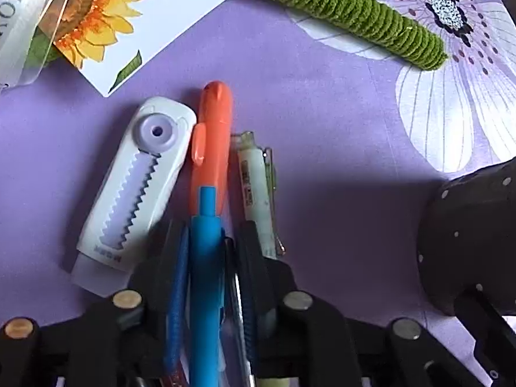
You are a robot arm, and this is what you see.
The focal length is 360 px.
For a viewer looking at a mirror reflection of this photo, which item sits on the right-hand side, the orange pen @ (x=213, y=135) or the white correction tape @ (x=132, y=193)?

the white correction tape

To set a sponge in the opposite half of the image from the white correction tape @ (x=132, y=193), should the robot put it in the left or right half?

right

